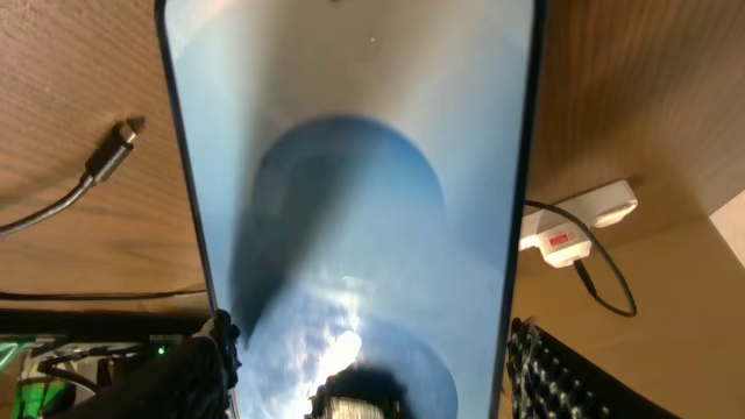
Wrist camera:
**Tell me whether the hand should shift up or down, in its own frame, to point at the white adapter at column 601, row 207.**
down

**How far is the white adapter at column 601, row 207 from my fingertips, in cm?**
37.1

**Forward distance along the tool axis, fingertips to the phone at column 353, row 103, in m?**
0.012

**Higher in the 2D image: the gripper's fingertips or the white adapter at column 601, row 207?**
the white adapter at column 601, row 207

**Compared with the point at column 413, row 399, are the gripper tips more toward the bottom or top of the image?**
top

